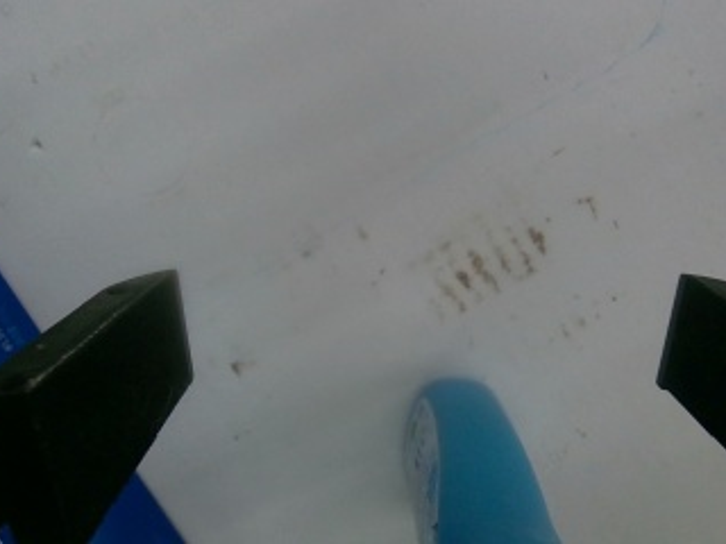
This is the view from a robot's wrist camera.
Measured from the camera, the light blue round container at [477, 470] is 190 millimetres away.
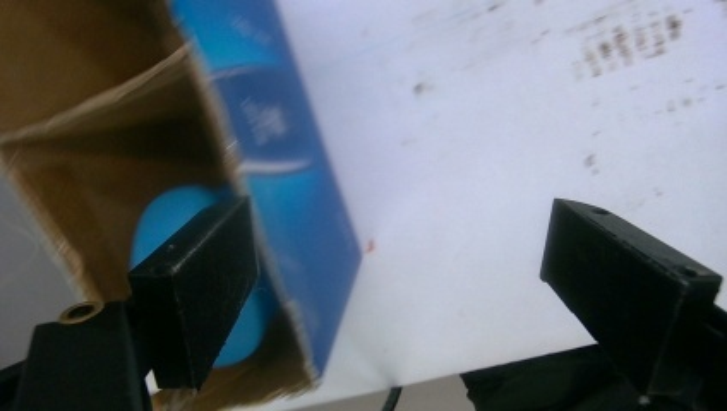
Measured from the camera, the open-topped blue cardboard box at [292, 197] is 203 millimetres away.
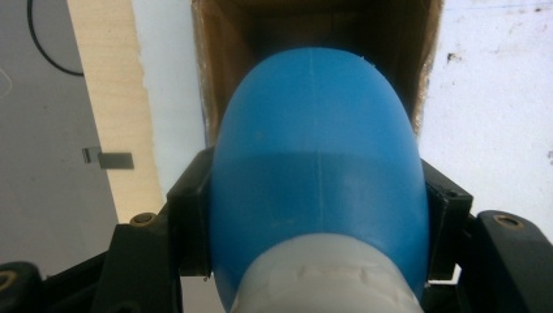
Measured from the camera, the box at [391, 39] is 162 millimetres away.
